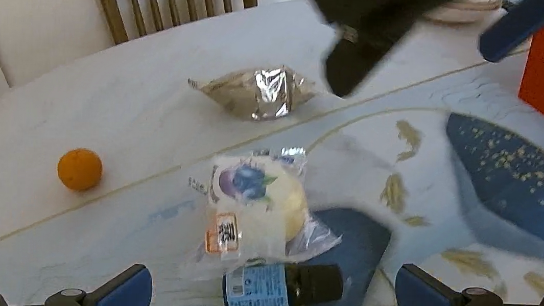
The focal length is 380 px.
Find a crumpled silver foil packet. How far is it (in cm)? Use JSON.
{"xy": [258, 92], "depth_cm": 29.5}
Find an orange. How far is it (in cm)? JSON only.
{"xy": [79, 169], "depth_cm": 26.7}
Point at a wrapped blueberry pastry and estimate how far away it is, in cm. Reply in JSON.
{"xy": [251, 217], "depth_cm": 19.3}
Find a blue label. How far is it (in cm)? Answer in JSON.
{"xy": [281, 288], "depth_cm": 18.5}
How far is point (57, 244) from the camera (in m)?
0.244
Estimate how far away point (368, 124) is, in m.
0.313
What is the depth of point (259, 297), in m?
0.184
